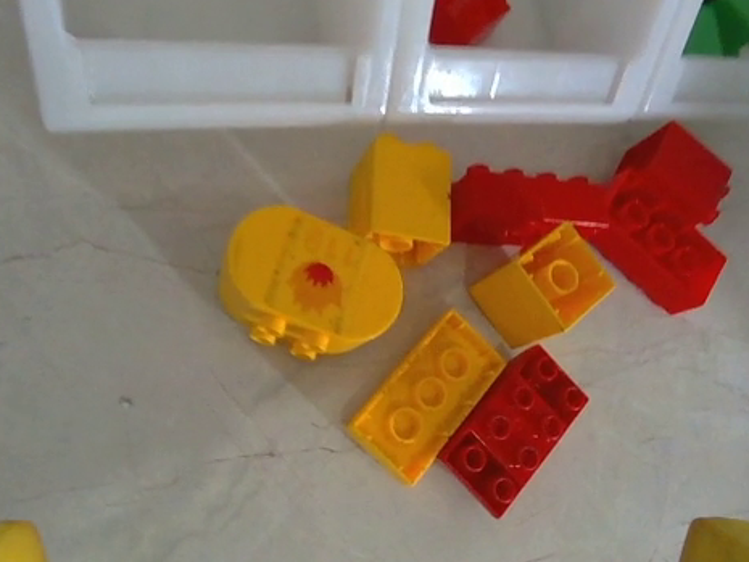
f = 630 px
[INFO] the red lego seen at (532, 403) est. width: 3.3cm.
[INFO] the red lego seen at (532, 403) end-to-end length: 5.9cm.
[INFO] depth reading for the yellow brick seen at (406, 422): 23.7cm.
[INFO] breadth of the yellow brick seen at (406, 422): 3.1cm.
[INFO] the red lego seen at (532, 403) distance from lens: 24.0cm.
